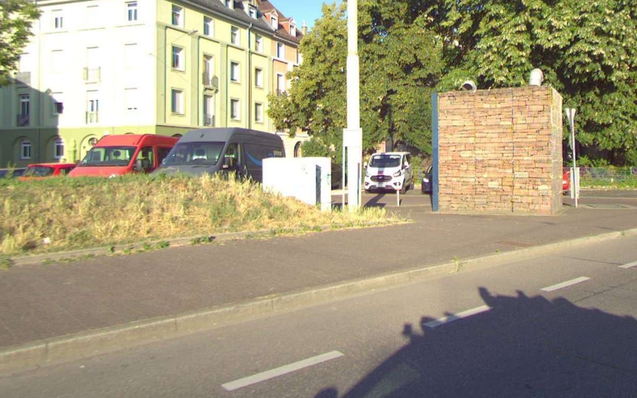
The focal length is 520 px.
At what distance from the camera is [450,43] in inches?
1335

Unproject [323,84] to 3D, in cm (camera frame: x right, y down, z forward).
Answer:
(38, -747, 3493)

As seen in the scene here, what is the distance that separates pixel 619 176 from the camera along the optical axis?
2720 cm

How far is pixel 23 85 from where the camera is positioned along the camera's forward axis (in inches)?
1698

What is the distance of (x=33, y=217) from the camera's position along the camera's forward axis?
8106 mm

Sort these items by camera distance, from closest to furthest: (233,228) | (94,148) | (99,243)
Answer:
(99,243) < (233,228) < (94,148)

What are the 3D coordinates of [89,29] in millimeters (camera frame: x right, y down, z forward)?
(-17680, -12657, 40668)

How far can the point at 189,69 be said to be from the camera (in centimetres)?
4190

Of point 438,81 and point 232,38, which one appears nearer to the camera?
point 438,81

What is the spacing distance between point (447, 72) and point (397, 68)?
550 centimetres

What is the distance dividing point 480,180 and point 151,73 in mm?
30510

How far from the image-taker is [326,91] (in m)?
36.8

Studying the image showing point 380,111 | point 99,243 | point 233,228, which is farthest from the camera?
point 380,111

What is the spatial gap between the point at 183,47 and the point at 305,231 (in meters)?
35.2

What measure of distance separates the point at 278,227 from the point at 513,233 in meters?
4.37

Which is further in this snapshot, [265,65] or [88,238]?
[265,65]

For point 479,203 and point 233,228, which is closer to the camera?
point 233,228

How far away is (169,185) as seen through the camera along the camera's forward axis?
33.5 ft

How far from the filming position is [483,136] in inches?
589

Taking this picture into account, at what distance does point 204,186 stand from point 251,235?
2013 mm

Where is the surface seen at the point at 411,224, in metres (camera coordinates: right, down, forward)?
(1.96, 0.52, 11.01)

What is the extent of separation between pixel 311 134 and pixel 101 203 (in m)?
24.9

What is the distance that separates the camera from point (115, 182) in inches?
382
